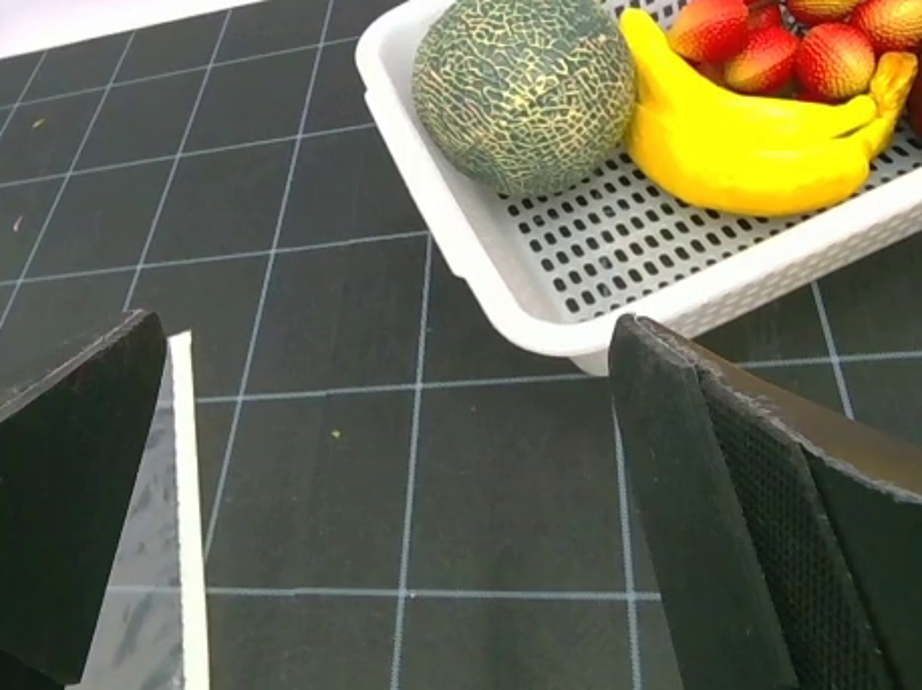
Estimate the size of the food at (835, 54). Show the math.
Physical size ≈ 4.0 cm
Edge pixels: (835, 23), (835, 101)
Apparent size = 101 − 23 = 78 px
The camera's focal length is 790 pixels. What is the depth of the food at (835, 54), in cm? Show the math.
Depth = focal length × physical size / apparent size = 790 × 4.0 / 78 = 40.5 cm
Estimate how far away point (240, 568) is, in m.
0.396
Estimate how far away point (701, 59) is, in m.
0.414
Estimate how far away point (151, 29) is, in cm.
74.7
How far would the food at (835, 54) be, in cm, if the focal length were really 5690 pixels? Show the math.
Depth = focal length × physical size / apparent size = 5690 × 4.0 / 78 = 291.8 cm
